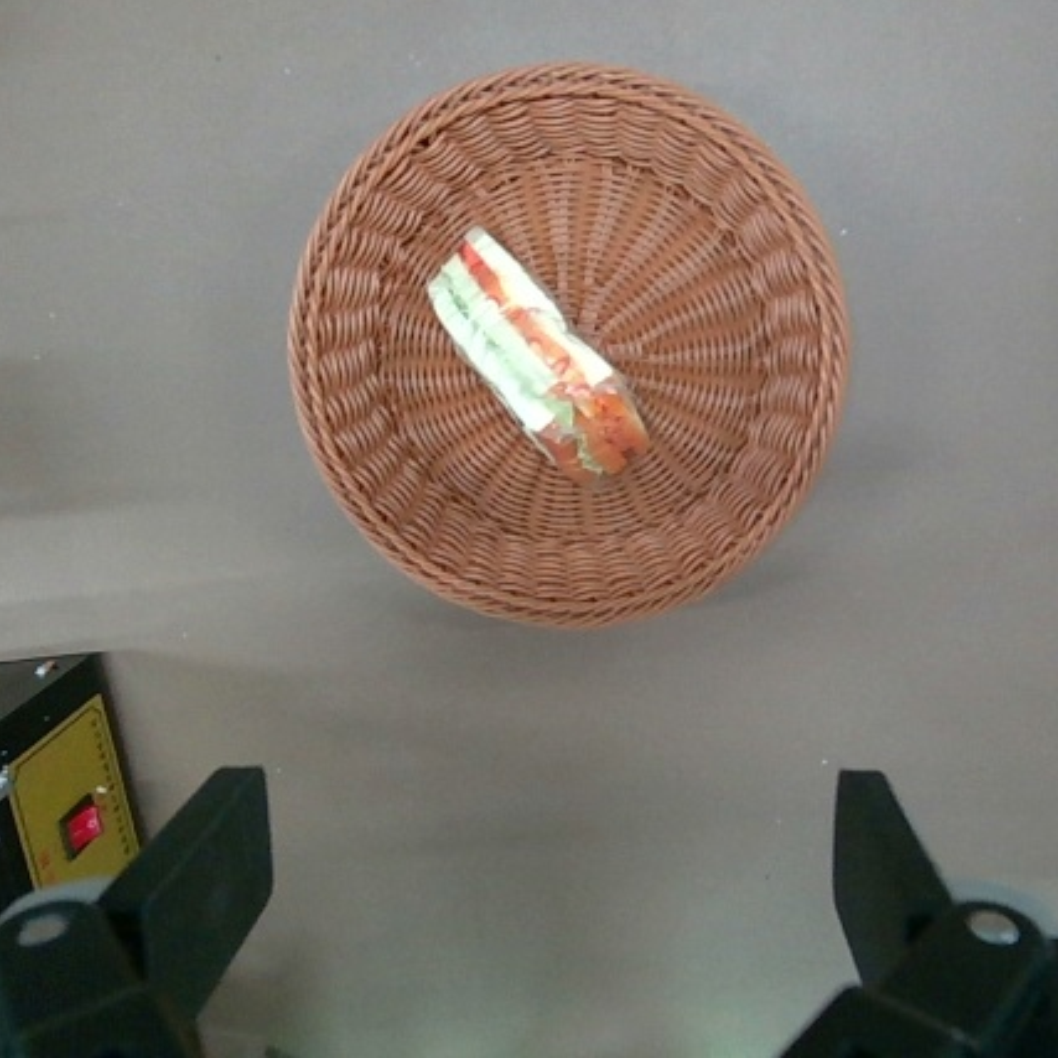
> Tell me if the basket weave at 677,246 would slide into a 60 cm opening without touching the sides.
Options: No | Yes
Yes
